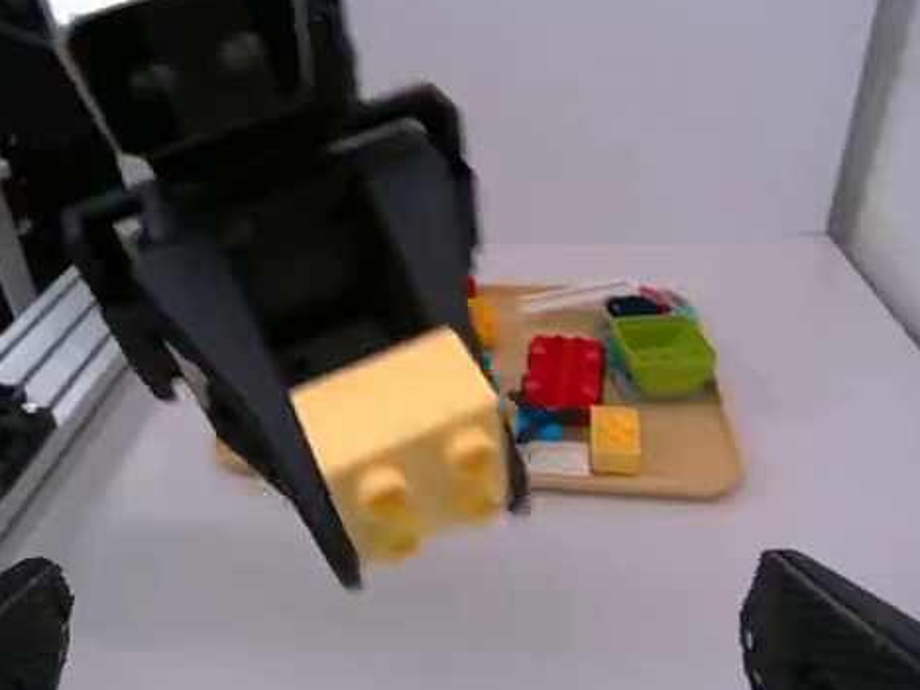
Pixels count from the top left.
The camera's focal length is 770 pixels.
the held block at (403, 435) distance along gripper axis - 1.3 inches
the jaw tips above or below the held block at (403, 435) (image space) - below
